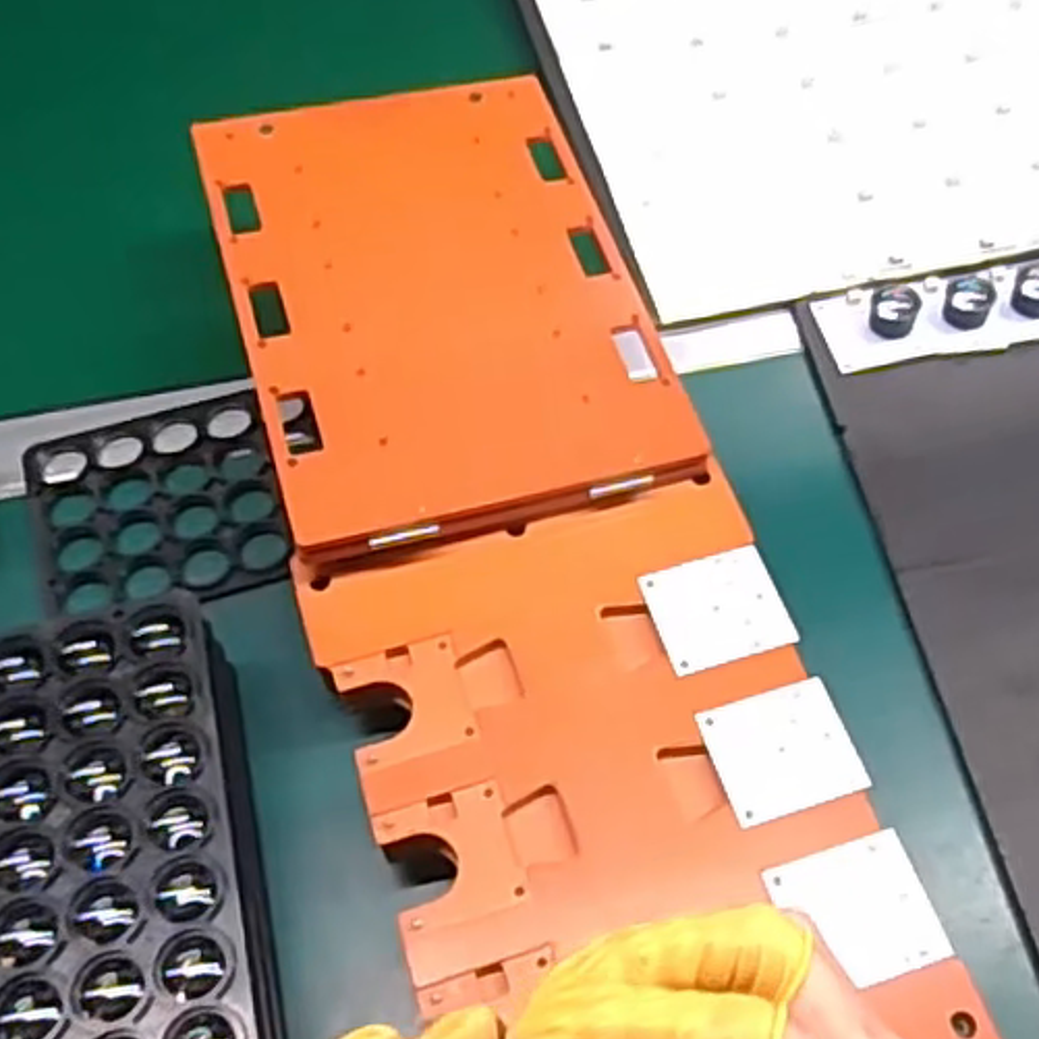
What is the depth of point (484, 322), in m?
0.49
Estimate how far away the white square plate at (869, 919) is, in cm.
38.2
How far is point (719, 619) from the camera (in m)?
0.44
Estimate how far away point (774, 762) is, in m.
0.41
